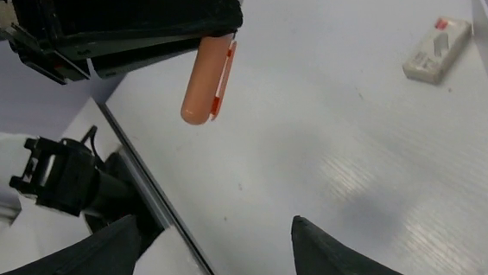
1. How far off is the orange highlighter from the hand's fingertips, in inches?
2.8
